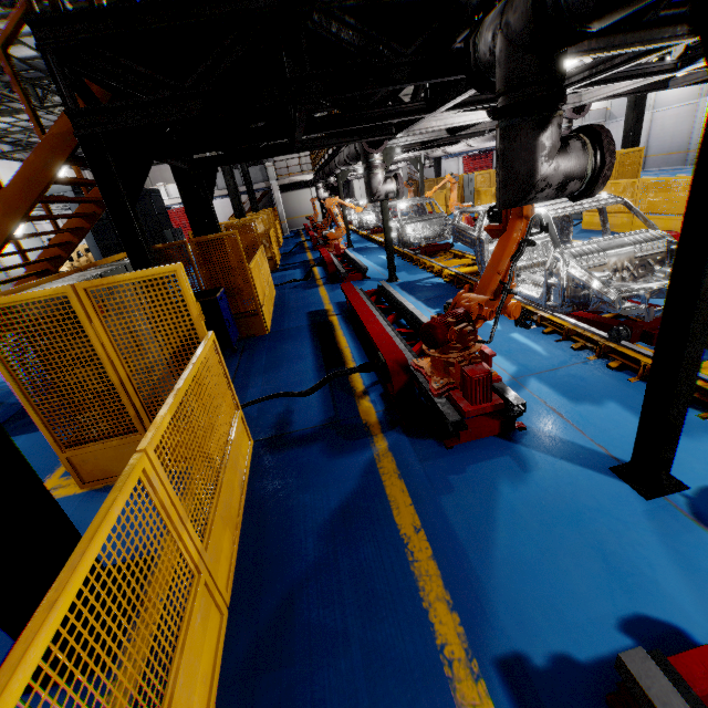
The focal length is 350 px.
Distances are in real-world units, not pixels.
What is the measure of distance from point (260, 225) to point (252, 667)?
14548 millimetres

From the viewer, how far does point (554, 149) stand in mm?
2781

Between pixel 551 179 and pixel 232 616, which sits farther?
pixel 551 179

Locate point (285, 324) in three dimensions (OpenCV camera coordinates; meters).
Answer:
(-1.60, -0.69, 8.34)

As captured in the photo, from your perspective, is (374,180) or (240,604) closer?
(240,604)

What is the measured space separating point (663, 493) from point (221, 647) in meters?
3.49

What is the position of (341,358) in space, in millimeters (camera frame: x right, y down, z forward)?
(-221, 86, 6141)

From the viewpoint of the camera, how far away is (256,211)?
23031 millimetres

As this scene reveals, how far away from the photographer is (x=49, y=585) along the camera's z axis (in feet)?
7.52

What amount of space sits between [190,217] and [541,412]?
8.54m

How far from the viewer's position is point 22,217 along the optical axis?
457 cm

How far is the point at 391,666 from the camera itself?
2.14 metres

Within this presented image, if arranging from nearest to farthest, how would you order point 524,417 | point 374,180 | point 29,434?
point 524,417 < point 29,434 < point 374,180

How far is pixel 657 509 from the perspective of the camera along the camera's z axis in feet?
9.01

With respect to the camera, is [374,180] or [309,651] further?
[374,180]

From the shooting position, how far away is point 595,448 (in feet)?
11.1

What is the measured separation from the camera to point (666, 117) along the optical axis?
25859 millimetres

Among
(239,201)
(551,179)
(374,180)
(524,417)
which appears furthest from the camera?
(239,201)

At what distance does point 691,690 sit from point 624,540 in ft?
3.48

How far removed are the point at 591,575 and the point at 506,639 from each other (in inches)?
30.0

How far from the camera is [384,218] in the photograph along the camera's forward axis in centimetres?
948

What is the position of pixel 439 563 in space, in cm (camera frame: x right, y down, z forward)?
(64, 157, 265)

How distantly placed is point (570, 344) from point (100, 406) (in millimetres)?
6354
